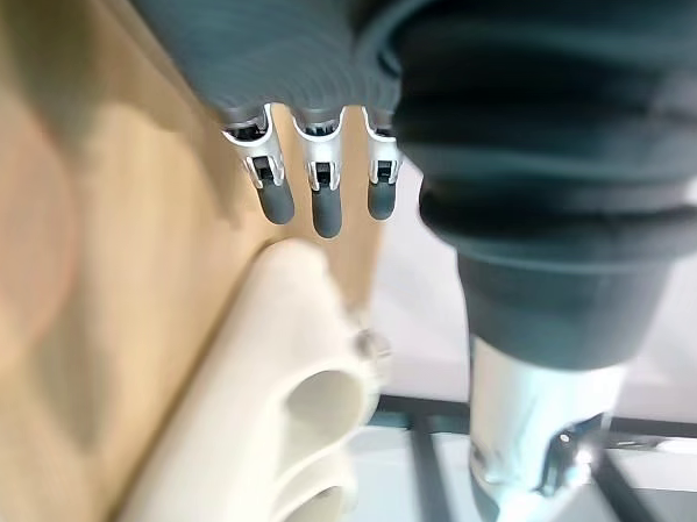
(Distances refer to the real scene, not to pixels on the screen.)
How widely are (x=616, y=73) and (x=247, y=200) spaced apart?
0.106 m

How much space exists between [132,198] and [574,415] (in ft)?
0.308

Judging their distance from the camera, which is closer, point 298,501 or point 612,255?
point 612,255

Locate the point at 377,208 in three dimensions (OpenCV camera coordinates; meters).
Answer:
(0.013, -0.023, 0.156)

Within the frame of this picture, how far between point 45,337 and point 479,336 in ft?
0.241

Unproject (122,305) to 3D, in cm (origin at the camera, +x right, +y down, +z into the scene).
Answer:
(-4.6, 0.9, 7.0)

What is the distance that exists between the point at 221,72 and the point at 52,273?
1.79 inches

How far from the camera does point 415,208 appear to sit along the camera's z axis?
0.943 feet

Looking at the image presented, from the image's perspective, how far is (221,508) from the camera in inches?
2.94

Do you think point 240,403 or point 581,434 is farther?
point 240,403

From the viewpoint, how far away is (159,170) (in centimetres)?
7.7

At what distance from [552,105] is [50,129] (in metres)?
0.070

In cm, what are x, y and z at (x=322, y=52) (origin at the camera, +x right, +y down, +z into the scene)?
(-0.4, -3.6, 6.1)

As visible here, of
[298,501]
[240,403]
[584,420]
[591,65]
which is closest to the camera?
[591,65]

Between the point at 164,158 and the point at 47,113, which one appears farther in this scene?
the point at 164,158

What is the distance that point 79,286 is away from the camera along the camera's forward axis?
0.198ft

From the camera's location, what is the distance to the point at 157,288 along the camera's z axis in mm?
80

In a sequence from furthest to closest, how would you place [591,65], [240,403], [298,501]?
[298,501] > [240,403] > [591,65]

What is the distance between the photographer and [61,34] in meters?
0.051

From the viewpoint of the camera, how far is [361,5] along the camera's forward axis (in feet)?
0.169

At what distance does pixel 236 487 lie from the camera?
7.9 cm

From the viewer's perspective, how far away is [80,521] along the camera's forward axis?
2.55 inches

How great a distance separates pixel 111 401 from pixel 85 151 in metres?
0.048
